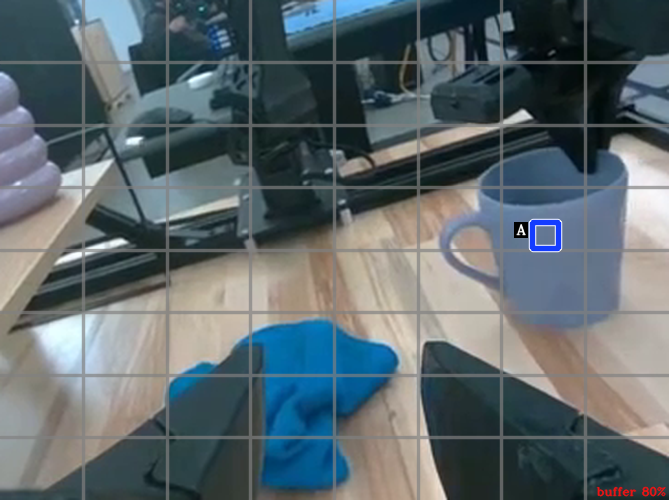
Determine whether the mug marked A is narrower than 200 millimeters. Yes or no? Yes
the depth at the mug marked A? 347 millimeters
